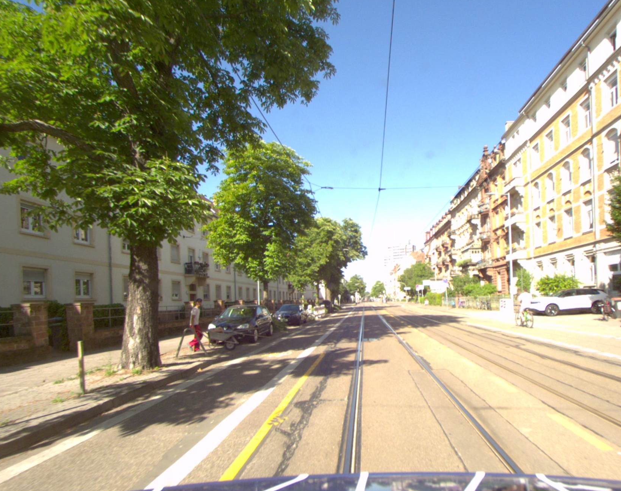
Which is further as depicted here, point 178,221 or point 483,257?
point 483,257

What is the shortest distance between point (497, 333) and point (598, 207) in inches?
678

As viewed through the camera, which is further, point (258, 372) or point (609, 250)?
point (609, 250)

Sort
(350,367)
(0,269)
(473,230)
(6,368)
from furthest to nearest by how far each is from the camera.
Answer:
(473,230) > (0,269) > (6,368) > (350,367)

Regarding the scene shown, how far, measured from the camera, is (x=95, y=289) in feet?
69.9

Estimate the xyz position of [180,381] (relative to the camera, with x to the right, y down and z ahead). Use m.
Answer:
(-2.74, 2.97, 7.61)

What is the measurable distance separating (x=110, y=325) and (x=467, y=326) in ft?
51.0

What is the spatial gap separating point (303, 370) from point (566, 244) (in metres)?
28.1

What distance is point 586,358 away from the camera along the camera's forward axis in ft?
22.4

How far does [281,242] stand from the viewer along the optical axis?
2015cm

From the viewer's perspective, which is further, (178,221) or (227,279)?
(227,279)

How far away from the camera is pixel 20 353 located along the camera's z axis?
33.2 feet

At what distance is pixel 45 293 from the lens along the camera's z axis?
60.8 feet

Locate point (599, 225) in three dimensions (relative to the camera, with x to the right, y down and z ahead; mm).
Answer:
(20475, -1545, 21755)

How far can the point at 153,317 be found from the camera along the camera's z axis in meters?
8.08

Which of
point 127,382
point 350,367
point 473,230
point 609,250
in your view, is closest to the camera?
point 127,382

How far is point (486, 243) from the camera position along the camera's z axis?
146 feet

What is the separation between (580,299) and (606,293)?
67.6 inches

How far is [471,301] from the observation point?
32766mm

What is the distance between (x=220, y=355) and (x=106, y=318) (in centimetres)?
542

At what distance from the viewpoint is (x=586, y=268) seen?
908 inches

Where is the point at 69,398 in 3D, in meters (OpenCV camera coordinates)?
(-4.18, 2.75, 6.50)

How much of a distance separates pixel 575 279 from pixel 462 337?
16.2m
